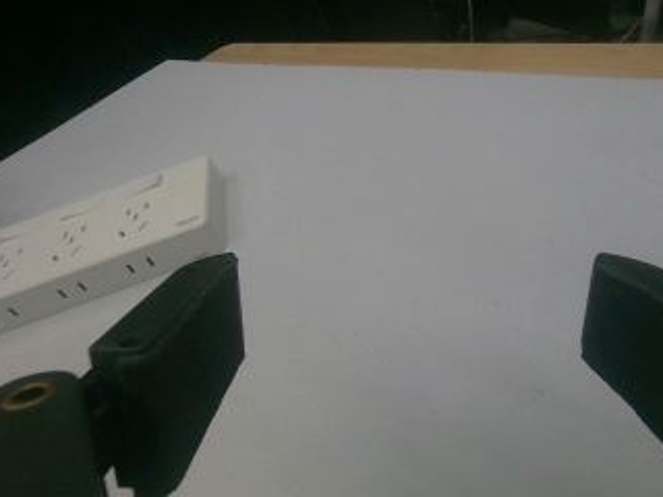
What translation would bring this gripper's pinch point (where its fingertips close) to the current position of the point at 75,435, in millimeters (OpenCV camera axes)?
(-45, 15, -59)

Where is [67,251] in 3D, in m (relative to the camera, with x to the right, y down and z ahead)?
(-0.165, 0.002, 0.294)

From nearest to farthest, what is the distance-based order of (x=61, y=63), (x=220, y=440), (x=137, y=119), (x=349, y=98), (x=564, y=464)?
(x=564, y=464) < (x=220, y=440) < (x=349, y=98) < (x=137, y=119) < (x=61, y=63)

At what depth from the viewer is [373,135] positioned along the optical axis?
1.118 feet

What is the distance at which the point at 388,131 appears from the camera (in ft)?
1.115

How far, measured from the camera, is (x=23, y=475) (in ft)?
0.155

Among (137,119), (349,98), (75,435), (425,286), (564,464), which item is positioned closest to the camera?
(75,435)

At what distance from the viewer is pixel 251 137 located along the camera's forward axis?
39.5 cm

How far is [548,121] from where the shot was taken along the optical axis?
0.957ft

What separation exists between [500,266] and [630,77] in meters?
0.230

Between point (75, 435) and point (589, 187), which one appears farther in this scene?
point (589, 187)

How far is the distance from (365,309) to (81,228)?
208 millimetres

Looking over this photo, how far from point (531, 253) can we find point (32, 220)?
0.339 meters

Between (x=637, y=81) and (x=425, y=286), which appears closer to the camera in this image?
(x=425, y=286)

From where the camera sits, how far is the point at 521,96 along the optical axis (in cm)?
32.4

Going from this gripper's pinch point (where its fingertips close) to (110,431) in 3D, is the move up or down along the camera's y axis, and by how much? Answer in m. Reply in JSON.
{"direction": "down", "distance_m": 0.019}

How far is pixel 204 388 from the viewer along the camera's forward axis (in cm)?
8.1

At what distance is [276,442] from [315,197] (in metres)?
0.163

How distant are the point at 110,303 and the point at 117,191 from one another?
0.313 ft

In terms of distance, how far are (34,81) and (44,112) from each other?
46 millimetres

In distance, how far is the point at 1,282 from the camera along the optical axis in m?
0.289

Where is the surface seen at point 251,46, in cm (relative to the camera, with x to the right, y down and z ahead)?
(-11.4, -29.2, 65.8)

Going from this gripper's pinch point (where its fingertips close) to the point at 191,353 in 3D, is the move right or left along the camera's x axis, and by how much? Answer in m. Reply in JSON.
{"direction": "left", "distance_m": 0.039}

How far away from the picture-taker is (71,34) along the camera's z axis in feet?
2.558

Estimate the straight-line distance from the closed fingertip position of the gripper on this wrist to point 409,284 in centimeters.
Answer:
11.5

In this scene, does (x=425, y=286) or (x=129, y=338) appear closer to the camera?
(x=129, y=338)

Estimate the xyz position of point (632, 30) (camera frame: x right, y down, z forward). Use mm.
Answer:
(1063, -771, 1504)
